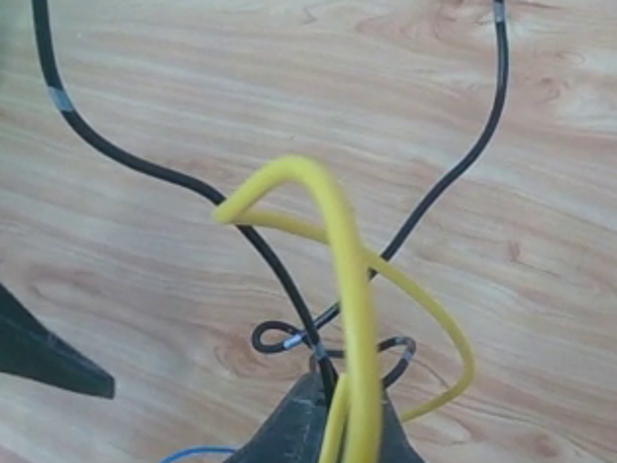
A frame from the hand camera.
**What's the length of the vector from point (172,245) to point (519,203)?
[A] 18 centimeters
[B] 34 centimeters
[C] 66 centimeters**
[A]

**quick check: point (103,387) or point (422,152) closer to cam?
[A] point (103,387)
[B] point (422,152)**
[A]

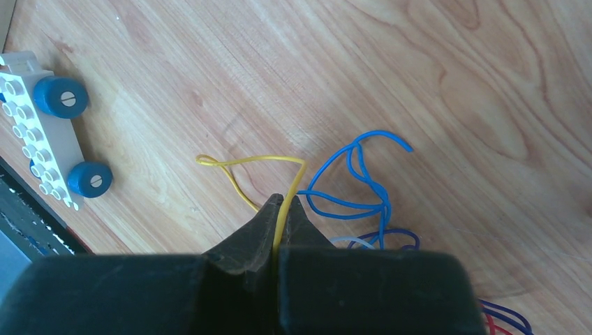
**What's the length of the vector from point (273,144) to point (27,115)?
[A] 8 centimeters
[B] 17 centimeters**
[B]

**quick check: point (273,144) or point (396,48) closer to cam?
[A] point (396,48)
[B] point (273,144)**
[A]

